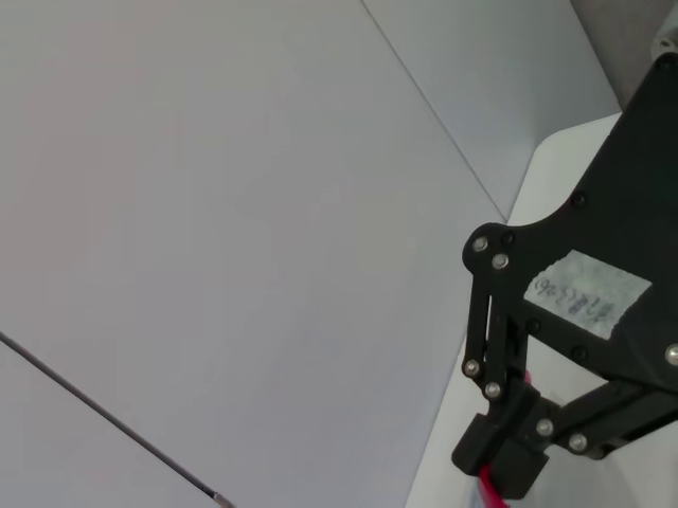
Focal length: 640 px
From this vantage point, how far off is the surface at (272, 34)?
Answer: The camera is 47.6 centimetres from the surface at (272, 34).
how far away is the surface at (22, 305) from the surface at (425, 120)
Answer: They're about 40.5 centimetres apart.
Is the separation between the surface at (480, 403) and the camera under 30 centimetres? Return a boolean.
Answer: false
